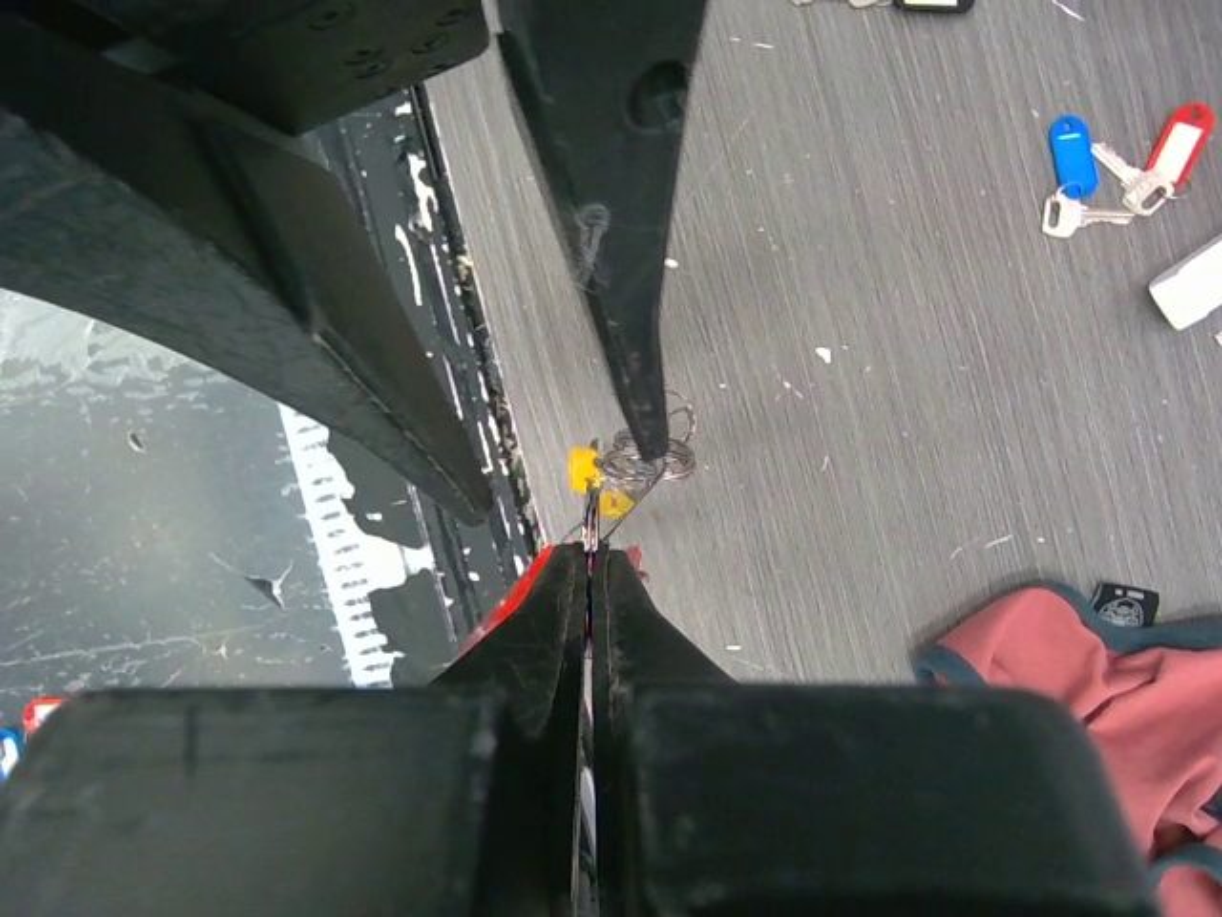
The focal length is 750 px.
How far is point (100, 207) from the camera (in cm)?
6.8
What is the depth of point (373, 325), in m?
0.12
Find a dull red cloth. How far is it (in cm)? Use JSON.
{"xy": [1142, 686], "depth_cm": 41.8}
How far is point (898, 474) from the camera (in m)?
0.45
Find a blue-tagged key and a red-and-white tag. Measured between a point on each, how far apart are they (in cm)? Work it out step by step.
Blue-tagged key: at (1072, 138), depth ≈ 42.8 cm
Red-and-white tag: at (1186, 134), depth ≈ 42.2 cm
Offset across the image ≈ 6.0 cm
Depth offset = 42.8 − 42.2 = 0.6 cm
Straight-line distance = √(offset across the image² + depth offset²) = √(6.0² + 0.6²) = 6.0 cm
